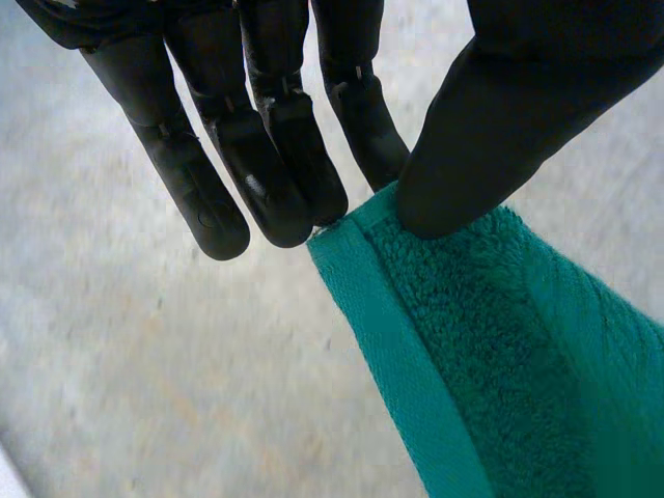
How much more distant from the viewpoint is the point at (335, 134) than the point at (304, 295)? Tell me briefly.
0.117 m, approximately.

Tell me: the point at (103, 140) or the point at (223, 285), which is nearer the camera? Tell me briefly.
That's the point at (223, 285).

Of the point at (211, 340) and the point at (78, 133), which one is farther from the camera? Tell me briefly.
My answer is the point at (78, 133).

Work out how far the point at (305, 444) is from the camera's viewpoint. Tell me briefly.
0.561 m, roughly.

